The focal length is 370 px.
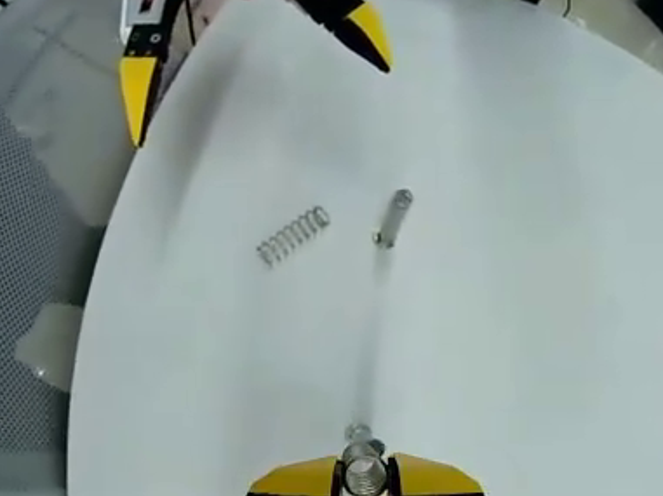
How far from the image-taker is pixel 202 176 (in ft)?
0.88

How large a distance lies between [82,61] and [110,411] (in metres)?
0.28

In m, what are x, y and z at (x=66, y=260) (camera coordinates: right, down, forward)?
(-0.214, 0.002, 0.243)

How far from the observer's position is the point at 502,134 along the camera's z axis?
0.30m

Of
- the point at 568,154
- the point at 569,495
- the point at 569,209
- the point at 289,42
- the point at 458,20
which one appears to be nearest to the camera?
the point at 569,495

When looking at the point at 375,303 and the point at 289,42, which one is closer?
the point at 375,303

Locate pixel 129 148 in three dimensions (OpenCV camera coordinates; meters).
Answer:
(-0.187, -0.097, 0.299)

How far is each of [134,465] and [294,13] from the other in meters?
0.46

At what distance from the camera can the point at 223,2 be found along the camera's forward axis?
379 millimetres

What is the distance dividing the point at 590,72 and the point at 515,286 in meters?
0.39

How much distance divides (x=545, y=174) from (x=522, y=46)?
0.22m

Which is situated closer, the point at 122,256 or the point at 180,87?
the point at 122,256

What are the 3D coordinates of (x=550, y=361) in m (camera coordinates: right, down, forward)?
(0.160, 0.079, 0.226)

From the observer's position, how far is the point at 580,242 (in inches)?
10.51

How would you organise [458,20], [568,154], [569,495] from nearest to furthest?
[569,495] → [568,154] → [458,20]

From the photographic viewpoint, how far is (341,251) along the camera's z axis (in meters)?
0.25

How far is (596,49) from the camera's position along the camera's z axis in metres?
0.41

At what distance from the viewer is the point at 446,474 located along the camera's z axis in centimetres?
8.3

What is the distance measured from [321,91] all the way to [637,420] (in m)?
0.40

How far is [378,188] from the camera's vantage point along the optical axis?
0.27 m

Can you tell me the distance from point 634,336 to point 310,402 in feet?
0.92

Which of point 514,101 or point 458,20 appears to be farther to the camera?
point 458,20

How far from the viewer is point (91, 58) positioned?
24.4cm
